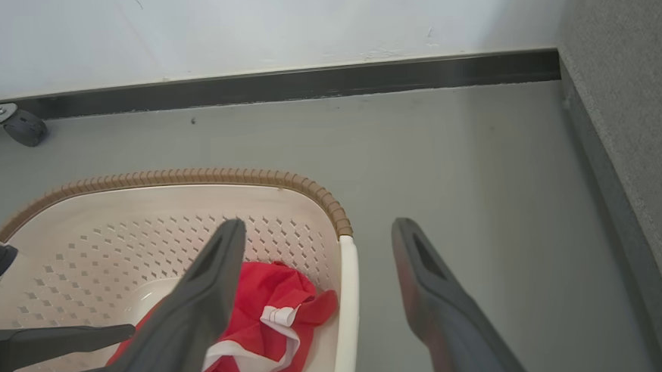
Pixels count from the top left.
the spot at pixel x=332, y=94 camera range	22.4 inches
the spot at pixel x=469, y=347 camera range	2.7 inches
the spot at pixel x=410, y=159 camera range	18.5 inches
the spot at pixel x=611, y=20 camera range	11.2 inches
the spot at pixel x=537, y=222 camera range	15.1 inches
